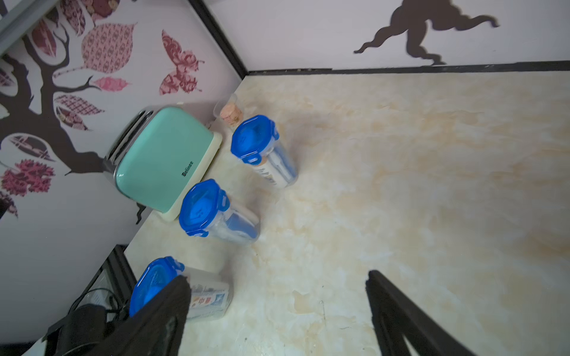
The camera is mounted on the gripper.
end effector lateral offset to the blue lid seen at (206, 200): 0.120 m to the left
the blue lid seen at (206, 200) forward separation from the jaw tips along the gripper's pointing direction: 0.211 m
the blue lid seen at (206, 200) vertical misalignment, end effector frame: 0.100 m down
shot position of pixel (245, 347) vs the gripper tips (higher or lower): lower
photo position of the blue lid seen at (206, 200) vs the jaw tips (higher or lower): higher
